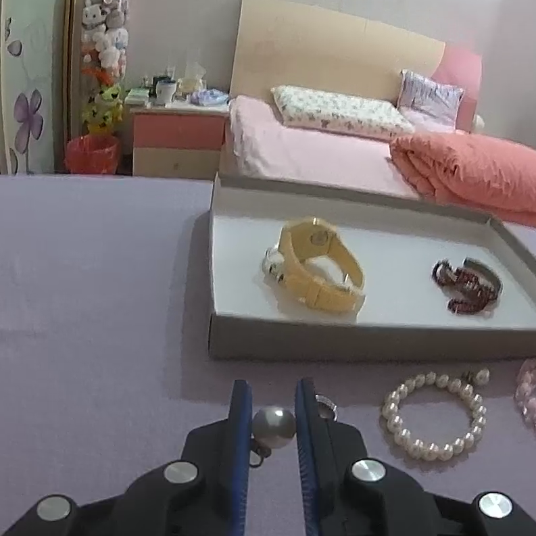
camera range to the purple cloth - 224 mm
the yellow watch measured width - 80 mm
